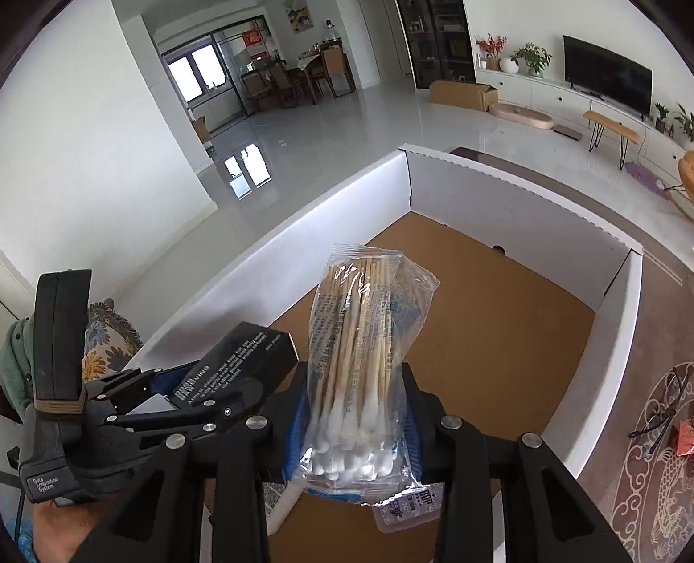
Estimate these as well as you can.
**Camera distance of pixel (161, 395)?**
Roughly 15.1 centimeters

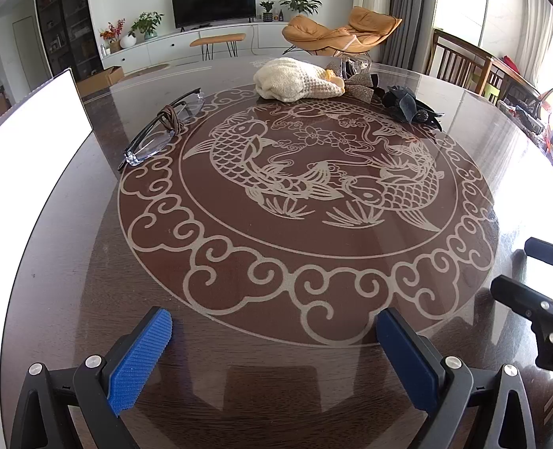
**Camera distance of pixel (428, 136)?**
Roughly 23.2 centimeters

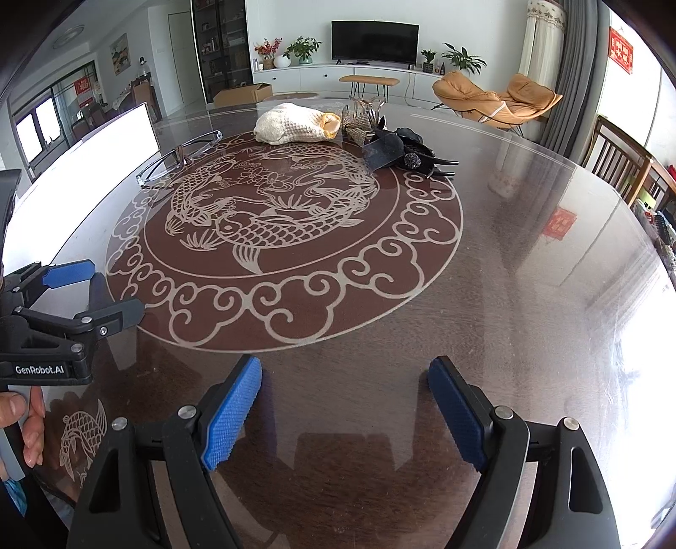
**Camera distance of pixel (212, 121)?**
Roughly 39.6 centimeters

